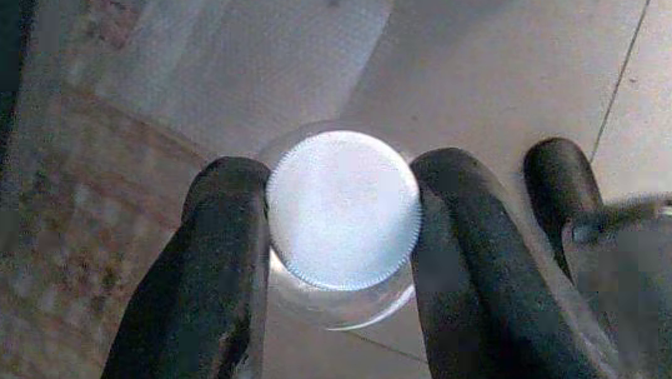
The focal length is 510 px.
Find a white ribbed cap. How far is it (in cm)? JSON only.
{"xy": [344, 195], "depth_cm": 9.0}
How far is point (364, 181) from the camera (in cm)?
9.0
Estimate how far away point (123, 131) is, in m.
0.727
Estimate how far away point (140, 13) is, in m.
0.701
